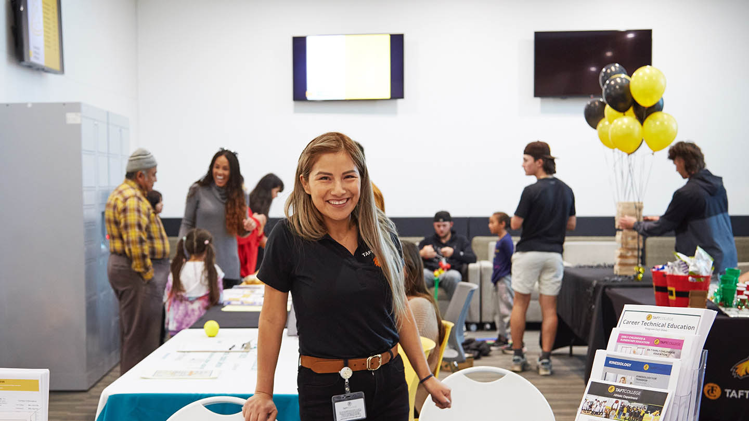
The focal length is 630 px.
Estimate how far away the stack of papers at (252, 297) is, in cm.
346.3
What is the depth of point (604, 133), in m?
4.457
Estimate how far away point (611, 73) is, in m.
4.352
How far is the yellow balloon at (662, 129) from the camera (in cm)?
409.8
